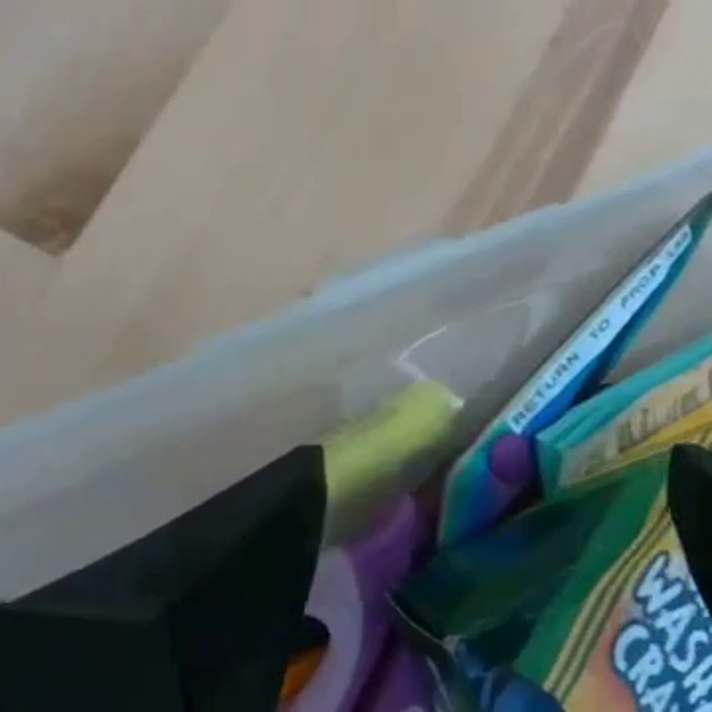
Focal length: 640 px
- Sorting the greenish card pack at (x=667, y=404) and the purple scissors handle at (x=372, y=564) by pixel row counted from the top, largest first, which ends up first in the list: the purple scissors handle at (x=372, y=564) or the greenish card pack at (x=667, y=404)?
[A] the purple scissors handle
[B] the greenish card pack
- A
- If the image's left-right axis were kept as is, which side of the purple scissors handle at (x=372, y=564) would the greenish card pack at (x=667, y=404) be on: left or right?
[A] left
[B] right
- B
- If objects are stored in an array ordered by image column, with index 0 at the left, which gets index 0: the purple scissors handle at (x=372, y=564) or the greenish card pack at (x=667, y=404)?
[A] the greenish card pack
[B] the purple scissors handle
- B
